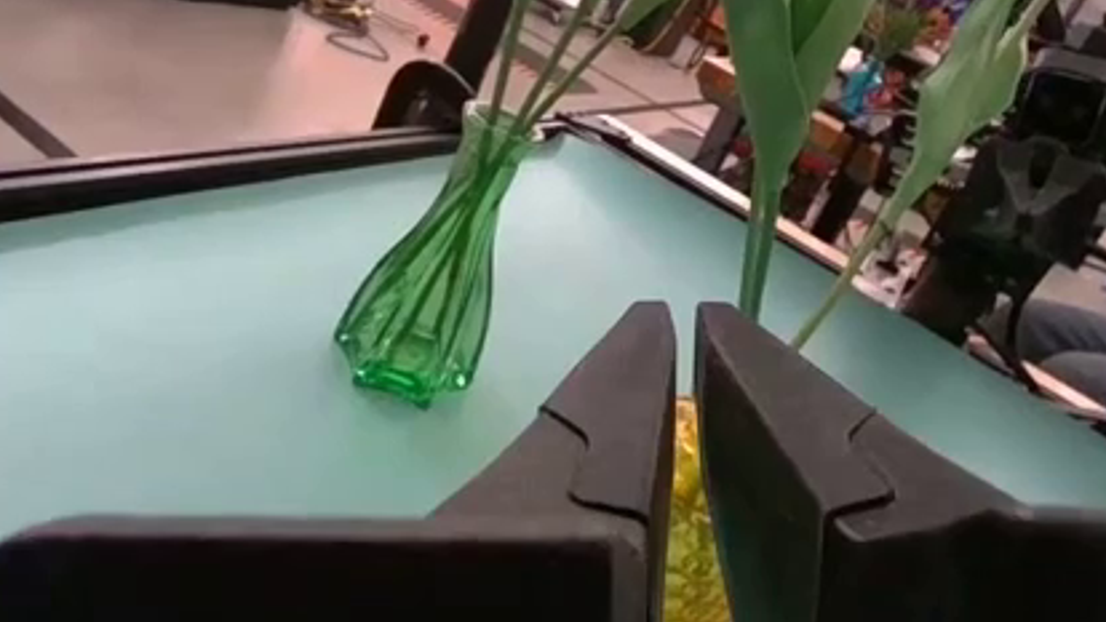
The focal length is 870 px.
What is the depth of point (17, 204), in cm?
37.2
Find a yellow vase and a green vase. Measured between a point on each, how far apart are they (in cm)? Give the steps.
Yellow vase: pixel (698, 612), depth ≈ 27.2 cm
Green vase: pixel (412, 324), depth ≈ 37.3 cm
Difference across the image ≈ 13.6 cm
Depth difference = 37.3 - 27.2 = 10.1 cm
Distance = √(difference across the image² + depth difference²) = √(13.6² + 10.1²) = 16.9 cm
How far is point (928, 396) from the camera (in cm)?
60.8
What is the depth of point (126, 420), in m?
0.304
